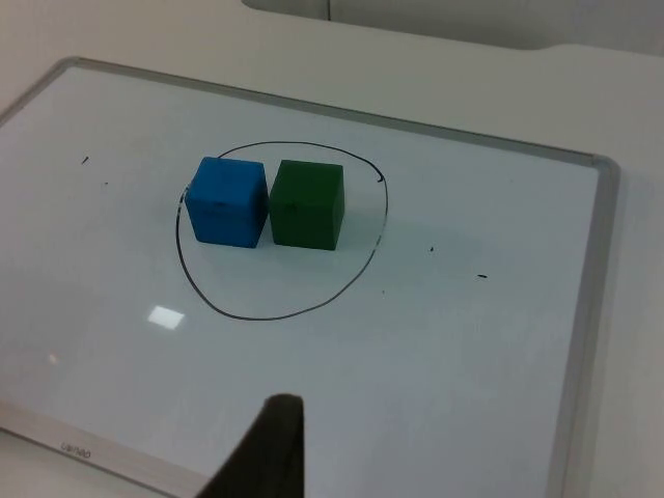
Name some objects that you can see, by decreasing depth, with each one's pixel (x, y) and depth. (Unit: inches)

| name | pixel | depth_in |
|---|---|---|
| blue cube | [226, 199] | 18.8 |
| green cube | [306, 202] | 18.5 |
| whiteboard | [450, 366] | 17.0 |

